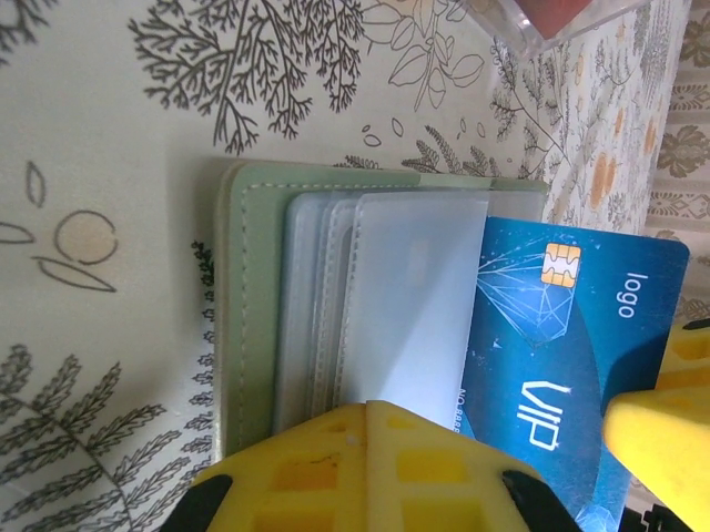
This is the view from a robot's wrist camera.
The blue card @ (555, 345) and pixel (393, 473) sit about 7.3 cm from each other.
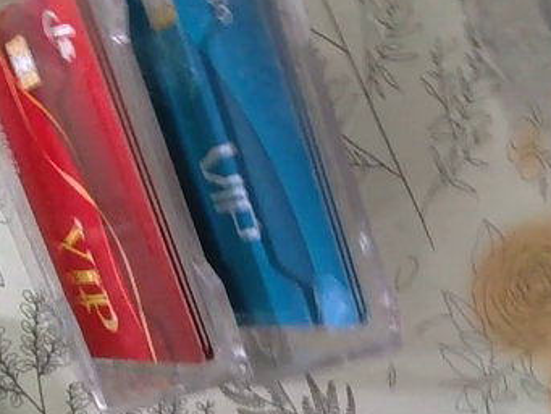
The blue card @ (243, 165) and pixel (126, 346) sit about 5.7 cm from each other.
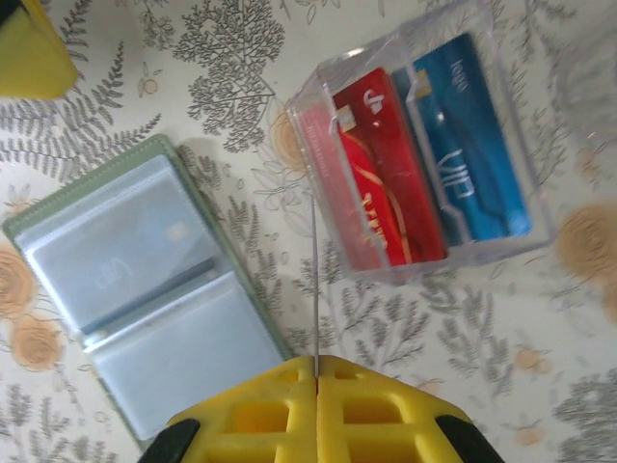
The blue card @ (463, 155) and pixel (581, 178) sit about 9.9 cm from each other.
